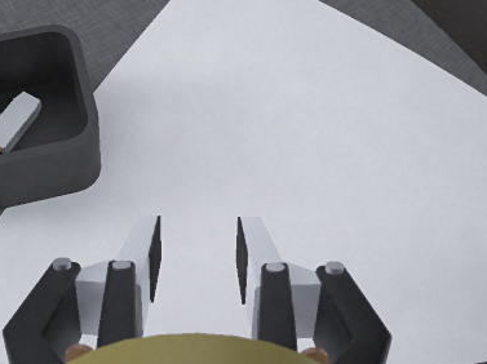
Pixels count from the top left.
Input: To get the plug straight ahead of the gripper, up or down in its camera view?
Output: up
Input: Which side of the fingers is the plug on, and how far over? [centimetres] Just the number. Count left as positive.
Output: 9
Input: Question for the scene: gripper goes 4 cm ahead in its facing direction — is the plug still beyond it? Return a boolean.
Output: True
Input: What's the distance between the gripper's fingertips and the spot at pixel (218,160)? [centimetres] Just the number.
Output: 9
